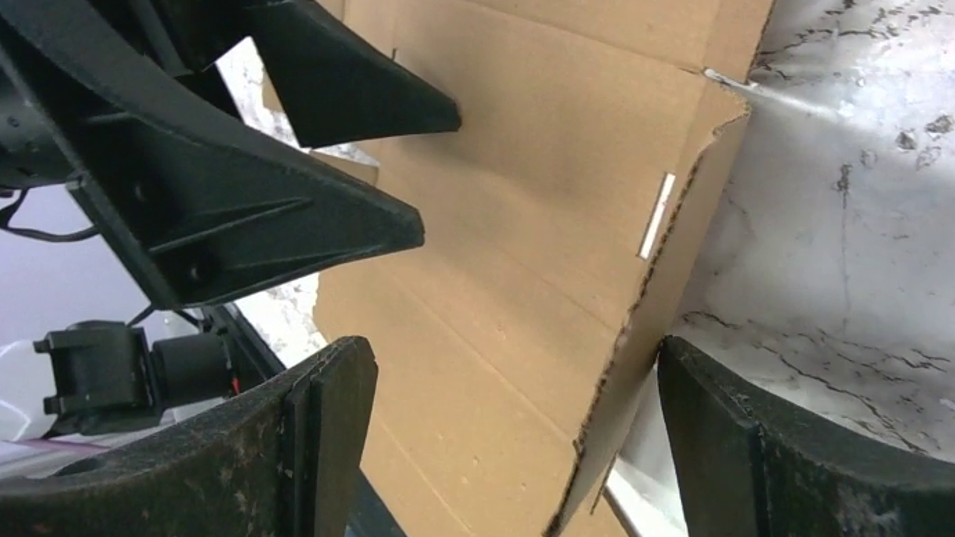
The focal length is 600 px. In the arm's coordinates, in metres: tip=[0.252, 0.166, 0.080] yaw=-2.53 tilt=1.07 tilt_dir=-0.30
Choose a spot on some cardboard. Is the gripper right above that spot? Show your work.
Cardboard: at (566, 31)
Spot straight below the gripper: (674, 313)
Error right in the image ~ -0.044 m
Error up in the image ~ 0.097 m
Image right, in the arm's axes = (cos(yaw), sin(yaw)) = (cos(-2.53), sin(-2.53)) = (-0.819, -0.574)
Image up, in the arm's axes = (-sin(yaw), cos(yaw)) = (0.574, -0.819)
Move = error right * image right + error up * image up = -0.044 * (-0.819, -0.574) + 0.097 * (0.574, -0.819) = (0.092, -0.054) m
Target = tip + move = (0.252, 0.166) + (0.092, -0.054) = (0.344, 0.112) m
Length of the move = sqrt(0.092**2 + (-0.054)**2) = 0.107 m
Lined up (within 0.02 m)? 0.107 >= 0.02, so no
